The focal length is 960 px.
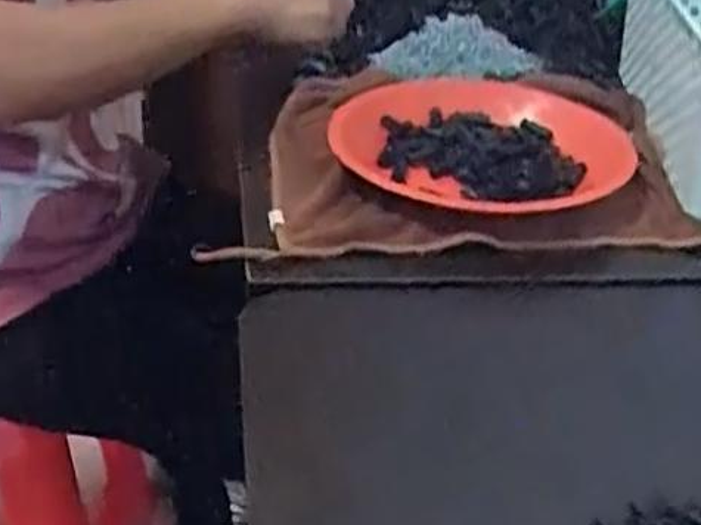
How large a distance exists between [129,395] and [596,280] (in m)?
0.454

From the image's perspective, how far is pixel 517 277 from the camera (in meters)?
0.572

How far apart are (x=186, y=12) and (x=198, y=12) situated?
0.044ft

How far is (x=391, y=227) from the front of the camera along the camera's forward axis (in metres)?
0.596

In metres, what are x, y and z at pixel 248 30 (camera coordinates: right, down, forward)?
(-0.086, -0.196, 0.802)

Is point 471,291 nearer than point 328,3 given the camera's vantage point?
Yes

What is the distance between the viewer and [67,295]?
830 millimetres

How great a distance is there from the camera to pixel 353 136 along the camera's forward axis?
27.47 inches

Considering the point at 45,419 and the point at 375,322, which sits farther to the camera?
the point at 45,419

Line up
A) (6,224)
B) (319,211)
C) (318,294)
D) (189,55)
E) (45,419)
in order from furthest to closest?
(6,224), (45,419), (189,55), (319,211), (318,294)

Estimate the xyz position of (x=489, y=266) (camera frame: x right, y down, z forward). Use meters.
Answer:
(0.082, 0.002, 0.574)

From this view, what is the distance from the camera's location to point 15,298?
0.815m

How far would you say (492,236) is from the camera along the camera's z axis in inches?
22.89

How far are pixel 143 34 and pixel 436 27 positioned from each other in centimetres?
27.3

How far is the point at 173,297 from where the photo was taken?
81.1cm

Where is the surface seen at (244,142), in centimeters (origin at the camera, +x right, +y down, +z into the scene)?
(-11.3, -12.8, 101.0)

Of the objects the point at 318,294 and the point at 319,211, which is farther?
the point at 319,211

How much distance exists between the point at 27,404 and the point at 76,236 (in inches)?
6.69

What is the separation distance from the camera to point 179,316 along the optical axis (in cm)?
82.1

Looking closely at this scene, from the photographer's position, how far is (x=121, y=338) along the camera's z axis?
0.829 metres

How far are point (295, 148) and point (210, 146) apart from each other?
1.093 ft

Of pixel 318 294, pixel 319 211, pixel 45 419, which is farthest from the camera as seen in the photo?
pixel 45 419

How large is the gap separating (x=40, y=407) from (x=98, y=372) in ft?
0.209
